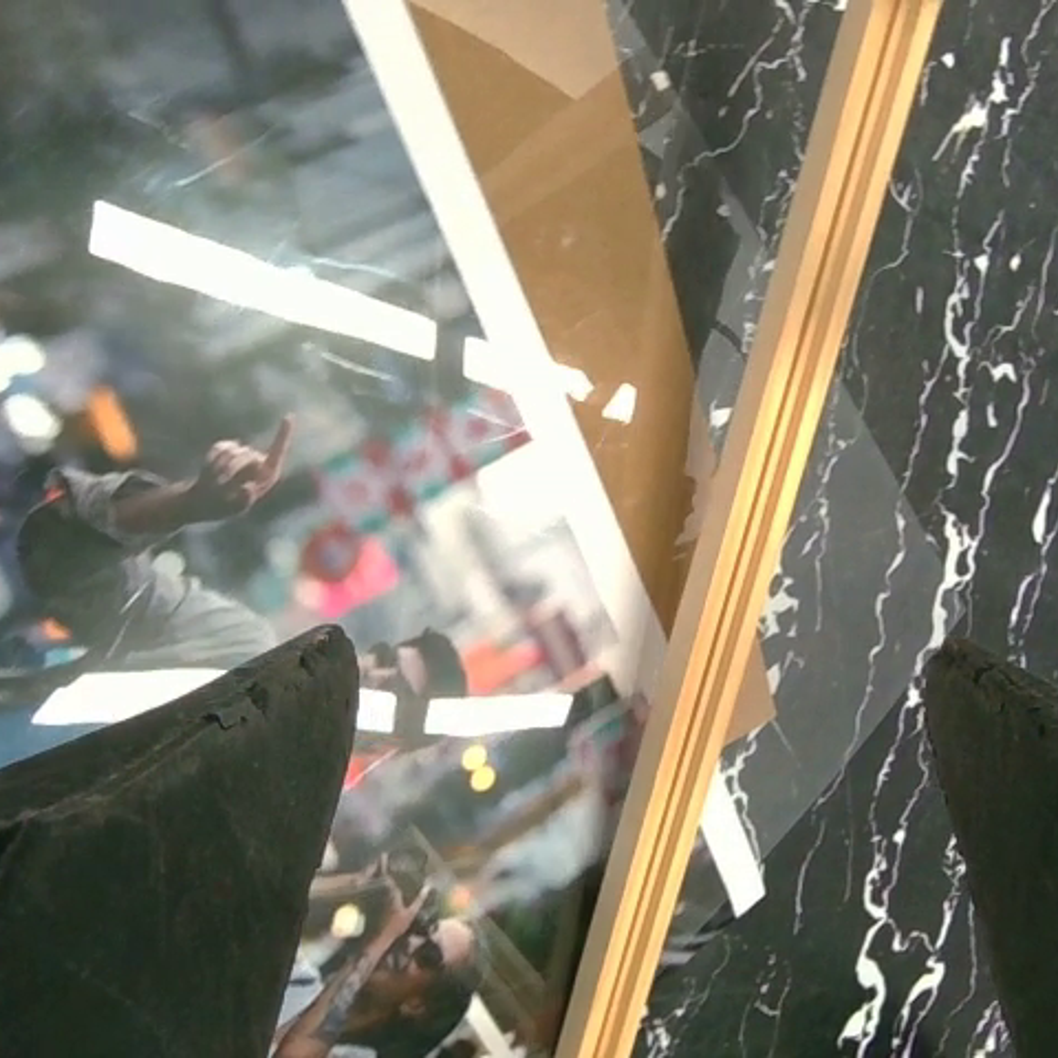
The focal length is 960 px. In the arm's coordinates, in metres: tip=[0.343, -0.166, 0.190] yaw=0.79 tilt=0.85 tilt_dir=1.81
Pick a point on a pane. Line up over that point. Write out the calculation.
Pane: pixel (137, 254)
Spot straight below the gripper: (365, 509)
Gap right in the picture ≈ -0.058 m
Gap up in the picture ≈ 0.074 m
Picture right, in the arm's axes = (cos(yaw), sin(yaw)) = (cos(0.79), sin(0.79)) = (0.704, 0.710)
Picture up, in the arm's axes = (-sin(yaw), cos(yaw)) = (-0.710, 0.704)
Move = gap right * picture right + gap up * picture up = -0.058 * (0.704, 0.710) + 0.074 * (-0.710, 0.704) = (-0.093, 0.011) m
New position = tip + move = (0.343, -0.166) + (-0.093, 0.011) = (0.250, -0.155) m
Length of the move = sqrt((-0.093)^2 + 0.011^2) = 0.094 m
Lined up already (within 0.02 m)? 0.094 >= 0.02, so no
